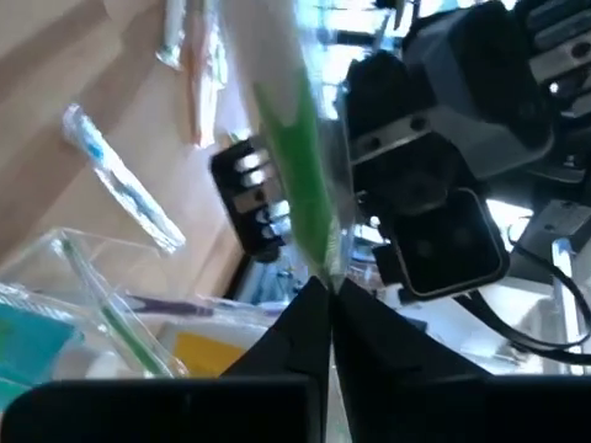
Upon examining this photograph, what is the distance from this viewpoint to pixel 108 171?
299mm

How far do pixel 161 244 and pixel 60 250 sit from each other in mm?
124

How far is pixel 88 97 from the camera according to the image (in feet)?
0.893

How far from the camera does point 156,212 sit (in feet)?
1.193

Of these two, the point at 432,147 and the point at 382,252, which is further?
the point at 382,252

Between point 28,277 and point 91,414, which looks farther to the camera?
point 28,277

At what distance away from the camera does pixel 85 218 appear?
290 mm

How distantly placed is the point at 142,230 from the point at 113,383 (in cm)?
34.5

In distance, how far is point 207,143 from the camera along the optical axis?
0.434m

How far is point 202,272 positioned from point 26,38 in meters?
0.321

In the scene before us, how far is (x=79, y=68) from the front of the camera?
260mm

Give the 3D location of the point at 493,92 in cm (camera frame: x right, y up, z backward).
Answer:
(6.7, 4.3, -13.3)

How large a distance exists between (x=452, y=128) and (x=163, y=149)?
0.941 ft

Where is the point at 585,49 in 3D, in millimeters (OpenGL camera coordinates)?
(98, 58, -133)

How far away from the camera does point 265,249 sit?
189 millimetres

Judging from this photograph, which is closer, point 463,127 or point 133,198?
point 463,127

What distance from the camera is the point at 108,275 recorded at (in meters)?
0.328
